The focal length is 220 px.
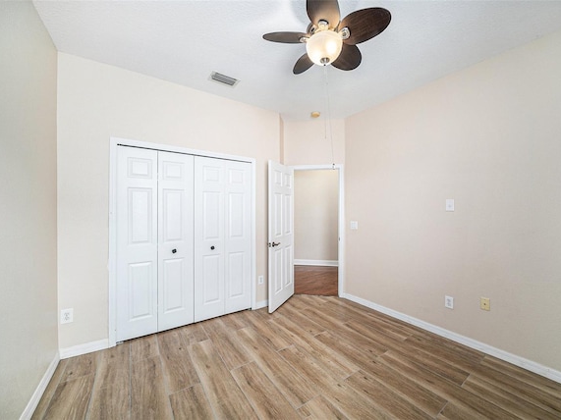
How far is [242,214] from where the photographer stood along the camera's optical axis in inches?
116

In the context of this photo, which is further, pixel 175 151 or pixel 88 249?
pixel 175 151

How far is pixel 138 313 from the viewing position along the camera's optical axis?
233cm

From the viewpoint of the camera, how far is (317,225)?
5523mm

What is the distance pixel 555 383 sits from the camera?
1608 millimetres

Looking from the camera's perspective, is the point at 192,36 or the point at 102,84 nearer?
the point at 192,36

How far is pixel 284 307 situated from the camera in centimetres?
302

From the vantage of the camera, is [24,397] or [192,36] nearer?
[24,397]

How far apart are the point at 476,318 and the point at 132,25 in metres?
3.93

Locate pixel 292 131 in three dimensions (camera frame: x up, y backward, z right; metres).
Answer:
(1.29, -3.58, 0.21)

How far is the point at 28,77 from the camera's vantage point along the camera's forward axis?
155 centimetres

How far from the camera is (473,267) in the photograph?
2082mm

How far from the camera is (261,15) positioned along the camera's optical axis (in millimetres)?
1615

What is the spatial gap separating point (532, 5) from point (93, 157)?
3682mm

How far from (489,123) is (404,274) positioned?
5.87ft

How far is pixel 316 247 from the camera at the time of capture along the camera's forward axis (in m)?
5.50

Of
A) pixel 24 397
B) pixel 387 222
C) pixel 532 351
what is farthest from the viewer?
pixel 387 222

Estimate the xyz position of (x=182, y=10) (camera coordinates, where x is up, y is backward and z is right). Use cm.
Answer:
(143, -161, -69)

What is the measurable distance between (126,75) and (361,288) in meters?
3.80

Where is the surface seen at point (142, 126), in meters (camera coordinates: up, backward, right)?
(0.88, -2.37, -1.43)

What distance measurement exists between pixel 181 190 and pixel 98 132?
883 millimetres

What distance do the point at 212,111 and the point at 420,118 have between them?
2.47 meters

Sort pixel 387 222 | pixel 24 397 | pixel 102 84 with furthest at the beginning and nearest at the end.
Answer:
pixel 387 222 > pixel 102 84 > pixel 24 397
